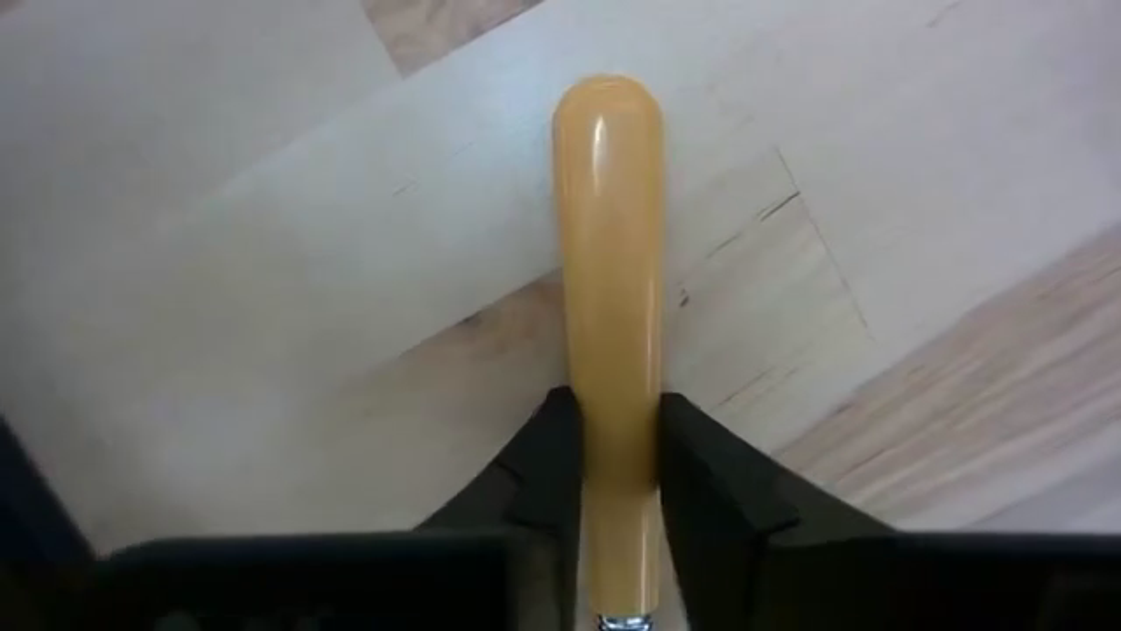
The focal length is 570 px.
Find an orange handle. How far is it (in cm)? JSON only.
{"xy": [608, 116], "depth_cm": 8.5}
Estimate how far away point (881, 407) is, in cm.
10.0
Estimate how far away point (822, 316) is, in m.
0.098
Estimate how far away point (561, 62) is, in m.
0.093
